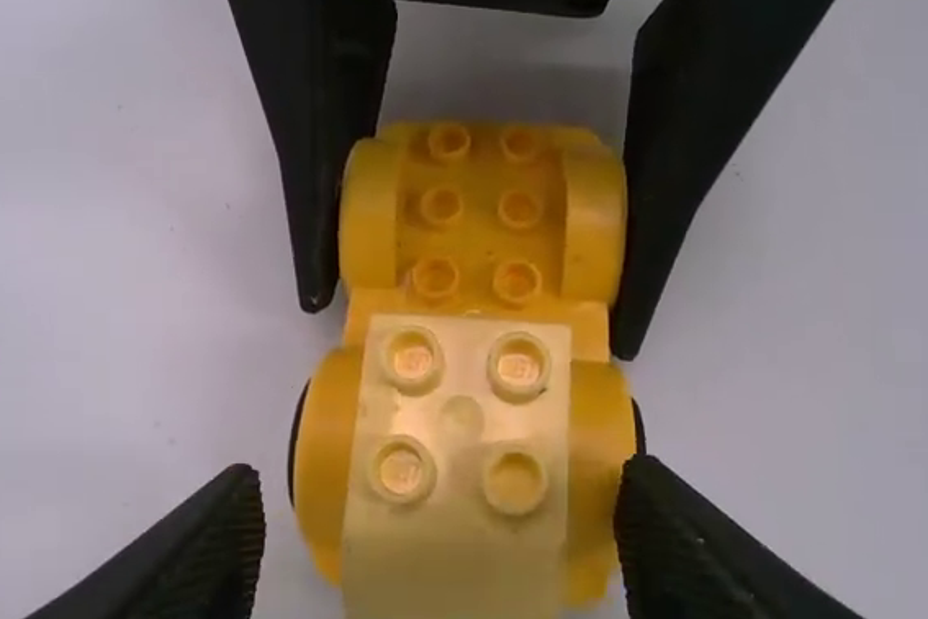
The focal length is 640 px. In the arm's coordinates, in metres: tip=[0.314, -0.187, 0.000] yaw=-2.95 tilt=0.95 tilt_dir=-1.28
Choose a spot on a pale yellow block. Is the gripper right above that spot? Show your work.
Pale yellow block: pixel (459, 567)
Spot straight below the gripper: (441, 495)
Gap right in the picture ≈ 0.003 m
Gap up in the picture ≈ -0.010 m
Picture right, in the arm's axes = (cos(yaw), sin(yaw)) = (cos(-2.95), sin(-2.95)) = (-0.982, -0.190)
Picture up, in the arm's axes = (-sin(yaw), cos(yaw)) = (0.190, -0.982)
Move = gap right × picture right + gap up × picture up = 0.003 × (-0.982, -0.190) + (-0.010) × (0.190, -0.982) = (-0.005, 0.009) m
Target = tip + move = (0.314, -0.187) + (-0.005, 0.009) = (0.309, -0.178) m
Length of the move = √((-0.005)² + 0.009²) = 0.010 m
Lined up (within 0.02 m)? 0.010 < 0.02, so yes
